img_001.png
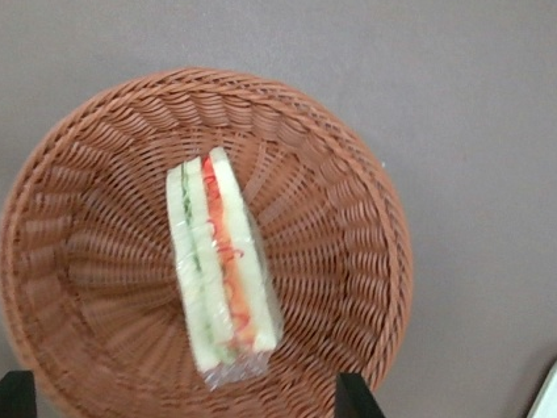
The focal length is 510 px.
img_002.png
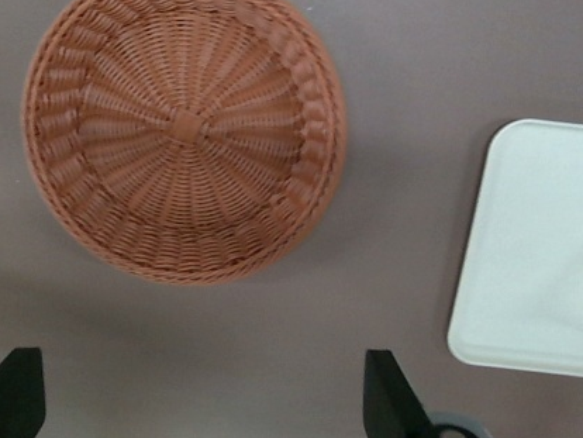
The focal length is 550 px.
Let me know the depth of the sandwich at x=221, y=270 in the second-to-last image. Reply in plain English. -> Estimated at 30 cm.
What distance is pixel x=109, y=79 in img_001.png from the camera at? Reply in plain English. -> 38 cm or so.
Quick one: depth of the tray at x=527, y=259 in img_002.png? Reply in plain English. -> Close to 58 cm.
